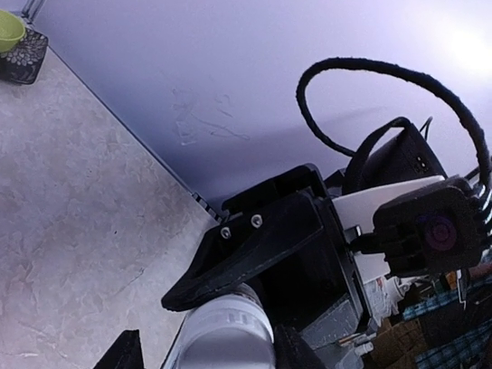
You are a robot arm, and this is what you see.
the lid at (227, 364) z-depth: 0.083 meters
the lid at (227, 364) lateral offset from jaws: right: 0.006 meters
